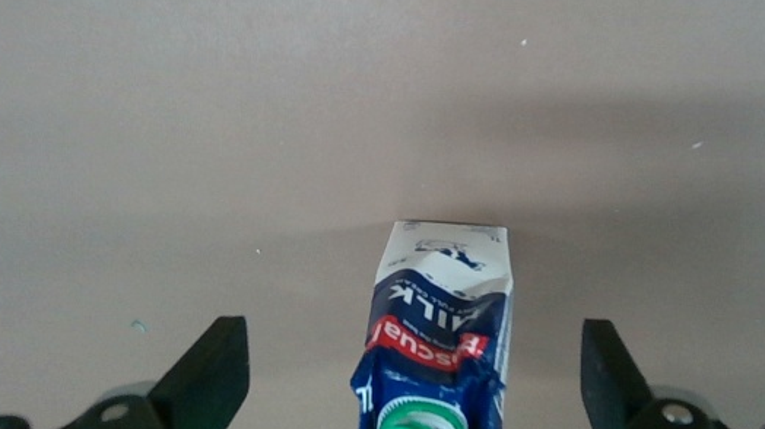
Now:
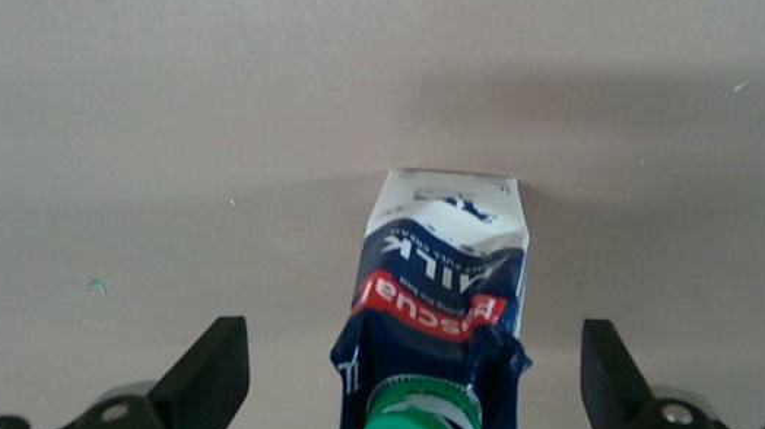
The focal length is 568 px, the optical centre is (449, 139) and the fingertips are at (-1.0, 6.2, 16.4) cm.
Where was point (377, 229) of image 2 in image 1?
[385, 278]
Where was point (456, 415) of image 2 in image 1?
[447, 428]
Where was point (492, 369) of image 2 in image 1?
[475, 393]
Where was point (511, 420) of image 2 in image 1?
out of view
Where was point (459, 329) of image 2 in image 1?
[450, 361]
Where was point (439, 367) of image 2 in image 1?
[434, 391]
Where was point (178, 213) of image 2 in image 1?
[211, 261]
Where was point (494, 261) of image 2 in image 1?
[481, 304]
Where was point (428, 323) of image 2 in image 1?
[425, 356]
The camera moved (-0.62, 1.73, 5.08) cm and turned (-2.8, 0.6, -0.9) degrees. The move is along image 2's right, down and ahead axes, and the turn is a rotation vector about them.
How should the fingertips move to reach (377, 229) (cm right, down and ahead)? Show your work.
Match in image 1: (385, 278)
Lens distortion: small
With the camera's turn undone = (385, 278) rotated by (2.8, -0.6, 0.9) degrees = (378, 248)
Shift in y = 248 - 229 = 19 px
Pixels from centre = 248 - 139 = 109 px
Depth = (focal length × move down - pixels from centre × move ahead) / shift = (568 × 1.73 - 109 × 5.08) / 19 = (982.64 - 553.72) / 19 = 428.92 / 19 = 22.6 cm
Right of the camera = (x - centre x) × depth / focal length = (377 - 449) × 22.6 / 568 = -2.9 cm
Down from the camera = (y - centre y) × depth / focal length = (229 - 139) × 22.6 / 568 = 3.6 cm
Offset = (right, down, depth) - fingertips = (-2.9, 3.6, 22.6) - (-1.0, 6.2, 16.4) = (-1.9, -2.6, 6.2) cm
Would closing now pinch that exact spot? no
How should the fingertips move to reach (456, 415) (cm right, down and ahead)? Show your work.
Match in image 1: (447, 428)
Lens distortion: small
With the camera's turn undone = (447, 428) rotated by (2.8, -0.6, 0.9) degrees = (437, 394)
Shift in y = 394 - 415 = -21 px
Pixels from centre = 394 - 139 = 255 px
Depth = (focal length × move down - pixels from centre × move ahead) / shift = (568 × 1.73 - 255 × 5.08) / (-21) = (982.64 - 1295.4) / (-21) = -312.76 / (-21) = 14.9 cm
Right of the camera = (x - centre x) × depth / focal length = (456 - 449) × 14.9 / 568 = 0.2 cm
Down from the camera = (y - centre y) × depth / focal length = (415 - 139) × 14.9 / 568 = 7.2 cm
Offset = (right, down, depth) - fingertips = (0.2, 7.2, 14.9) - (-1.0, 6.2, 16.4) = (1.2, 1.0, -1.5) cm
Would closing now pinch that exact spot? maybe
